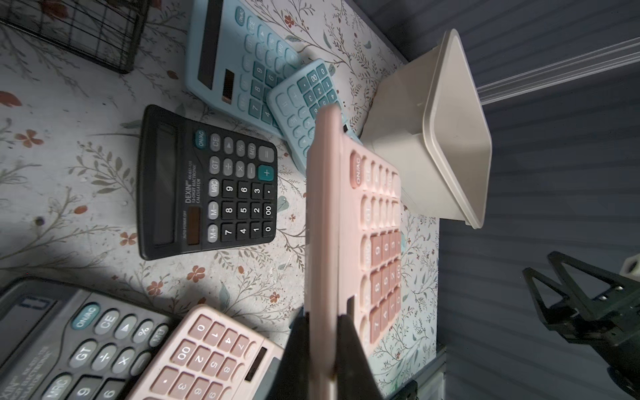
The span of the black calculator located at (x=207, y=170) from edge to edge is 141 mm.
